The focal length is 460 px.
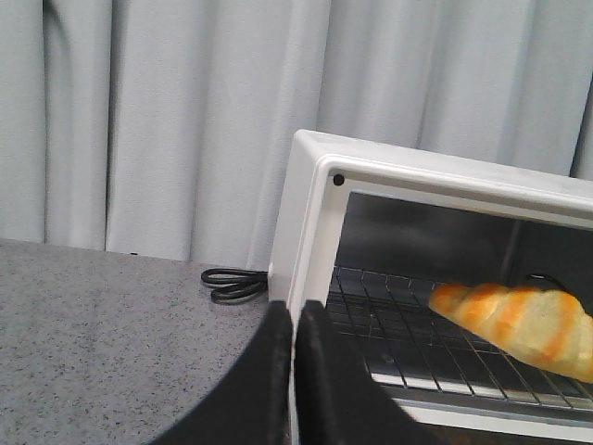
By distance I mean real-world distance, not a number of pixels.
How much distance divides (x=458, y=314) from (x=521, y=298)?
0.159 feet

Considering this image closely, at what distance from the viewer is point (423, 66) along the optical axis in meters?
0.587

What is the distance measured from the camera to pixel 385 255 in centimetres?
52.0

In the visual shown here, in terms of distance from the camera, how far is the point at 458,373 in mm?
387

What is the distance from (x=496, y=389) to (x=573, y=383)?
64mm

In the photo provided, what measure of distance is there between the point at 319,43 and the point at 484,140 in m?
0.242

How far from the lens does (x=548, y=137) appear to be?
2.050 ft

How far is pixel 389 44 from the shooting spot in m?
0.547

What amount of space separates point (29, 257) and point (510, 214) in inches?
20.74

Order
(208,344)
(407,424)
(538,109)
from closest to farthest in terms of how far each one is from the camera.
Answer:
(407,424) → (208,344) → (538,109)

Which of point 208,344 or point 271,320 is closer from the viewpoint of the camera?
point 271,320

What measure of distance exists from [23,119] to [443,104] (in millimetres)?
518

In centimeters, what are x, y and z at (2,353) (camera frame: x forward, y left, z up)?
(37.4, 23.9, -12.1)

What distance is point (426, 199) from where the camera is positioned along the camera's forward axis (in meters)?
0.309

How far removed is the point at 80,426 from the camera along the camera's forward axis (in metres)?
0.314

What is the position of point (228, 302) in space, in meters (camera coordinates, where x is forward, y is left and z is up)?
(0.526, 0.079, -0.114)

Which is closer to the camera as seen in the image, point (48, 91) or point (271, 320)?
point (271, 320)

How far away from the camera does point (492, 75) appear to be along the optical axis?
0.566 m

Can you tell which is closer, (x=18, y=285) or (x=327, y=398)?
(x=327, y=398)

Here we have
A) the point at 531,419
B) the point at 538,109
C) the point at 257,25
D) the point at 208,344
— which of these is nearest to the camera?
the point at 531,419

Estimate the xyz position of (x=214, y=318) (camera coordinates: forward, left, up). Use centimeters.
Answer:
(48.7, 8.8, -12.2)

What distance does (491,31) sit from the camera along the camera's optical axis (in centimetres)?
55.7

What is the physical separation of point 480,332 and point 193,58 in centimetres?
43.0
